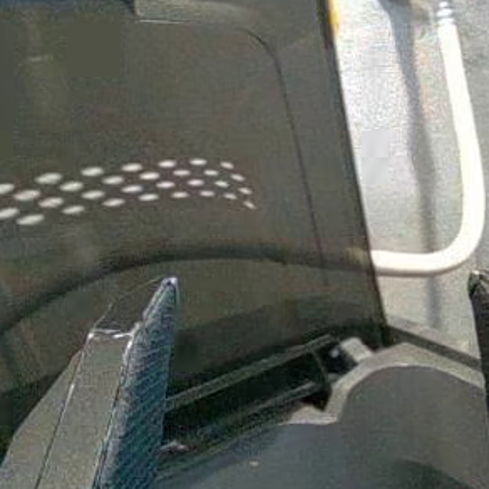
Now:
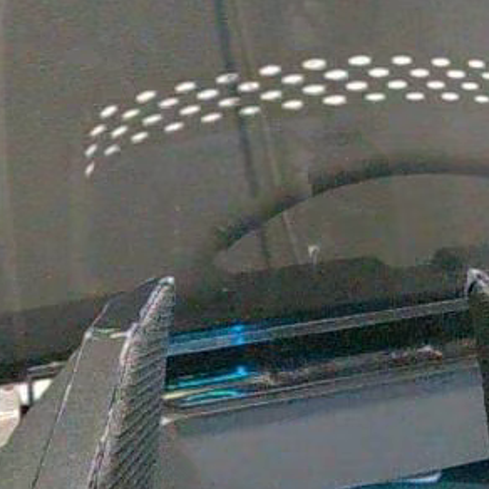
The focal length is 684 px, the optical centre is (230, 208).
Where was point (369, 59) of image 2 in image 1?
[59, 175]
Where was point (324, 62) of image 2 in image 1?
[11, 186]
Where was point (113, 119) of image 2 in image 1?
out of view
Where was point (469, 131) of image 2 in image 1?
[172, 225]
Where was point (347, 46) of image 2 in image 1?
[34, 166]
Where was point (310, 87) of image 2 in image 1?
[1, 212]
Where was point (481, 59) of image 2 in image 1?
[170, 159]
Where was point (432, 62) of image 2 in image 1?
[124, 169]
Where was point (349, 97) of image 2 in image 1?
[45, 215]
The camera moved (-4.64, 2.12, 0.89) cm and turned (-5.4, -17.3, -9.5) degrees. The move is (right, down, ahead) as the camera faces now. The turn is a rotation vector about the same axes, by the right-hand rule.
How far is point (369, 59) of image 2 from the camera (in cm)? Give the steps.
Same point in image 1: (59, 175)
Lens distortion: small
With the camera's turn undone = (59, 175) rotated by (5.4, 17.3, 9.5) degrees = (281, 101)
Disparity in x = 281 − 369 = -88 px
Pixels from centre = 281 − 230 = 51 px
Depth = (focal length × move right − pixels from centre × move ahead) ÷ disparity = (684 × (-4.64) − 51 × 0.89) ÷ (-88) = (-3173.76 − 45.39) ÷ (-88) = -3219.15 ÷ (-88) = 36.6 cm
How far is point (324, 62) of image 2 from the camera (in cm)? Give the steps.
Same point in image 1: (11, 186)
Lens distortion: small
With the camera's turn undone = (11, 186) rotated by (5.4, 17.3, 9.5) degrees = (234, 106)
Disparity in x = 234 − 324 = -90 px
Pixels from centre = 234 − 230 = 4 px
Depth = (focal length × move right − pixels from centre × move ahead) ÷ disparity = (684 × (-4.64) − 4 × 0.89) ÷ (-90) = (-3173.76 − 3.56) ÷ (-90) = -3177.32 ÷ (-90) = 35.3 cm
